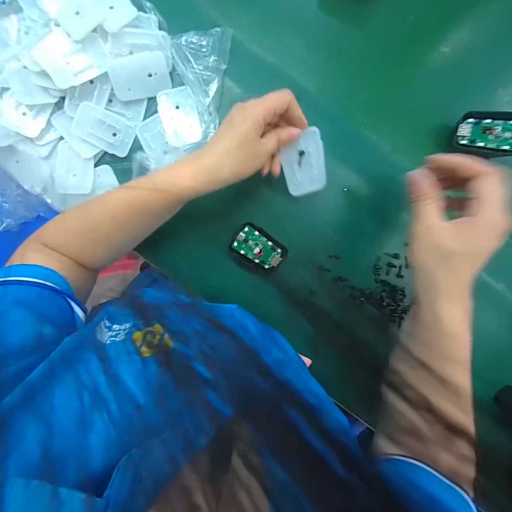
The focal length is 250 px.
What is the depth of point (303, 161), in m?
0.275
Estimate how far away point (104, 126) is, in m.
0.305
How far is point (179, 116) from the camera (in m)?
0.303
